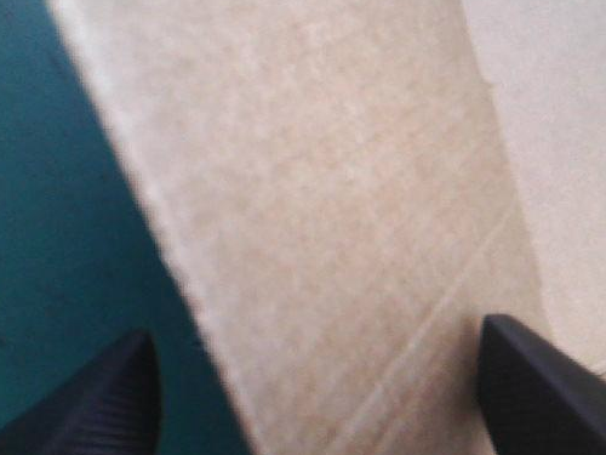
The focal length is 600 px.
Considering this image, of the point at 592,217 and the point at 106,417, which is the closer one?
the point at 106,417

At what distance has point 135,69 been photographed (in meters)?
0.072

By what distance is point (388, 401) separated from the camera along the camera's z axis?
105mm

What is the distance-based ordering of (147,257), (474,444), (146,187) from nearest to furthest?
1. (146,187)
2. (474,444)
3. (147,257)

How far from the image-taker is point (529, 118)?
181mm

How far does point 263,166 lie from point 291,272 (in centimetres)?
1.6

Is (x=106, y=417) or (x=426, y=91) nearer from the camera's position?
(x=106, y=417)

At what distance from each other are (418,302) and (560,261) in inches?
3.90

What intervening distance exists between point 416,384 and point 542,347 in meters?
0.024

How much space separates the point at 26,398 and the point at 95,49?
0.505 feet

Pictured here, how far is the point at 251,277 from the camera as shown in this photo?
8.3cm

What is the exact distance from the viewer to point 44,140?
6.67 inches

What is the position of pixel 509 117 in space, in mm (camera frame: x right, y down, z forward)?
(62, -33, 180)

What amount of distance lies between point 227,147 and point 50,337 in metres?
0.130

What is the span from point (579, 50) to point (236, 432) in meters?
0.161

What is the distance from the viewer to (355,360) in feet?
0.324

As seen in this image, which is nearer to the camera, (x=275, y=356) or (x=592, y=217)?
(x=275, y=356)

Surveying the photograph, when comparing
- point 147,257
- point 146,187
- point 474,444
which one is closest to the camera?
point 146,187

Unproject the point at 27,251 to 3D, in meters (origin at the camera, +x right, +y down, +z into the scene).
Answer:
(-0.080, 0.007, 0.177)

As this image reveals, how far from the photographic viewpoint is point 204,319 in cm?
7.5

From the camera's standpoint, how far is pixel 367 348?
10.2 centimetres

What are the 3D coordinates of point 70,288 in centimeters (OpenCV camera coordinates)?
(-6.9, 1.8, 18.2)

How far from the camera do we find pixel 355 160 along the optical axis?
10.7cm
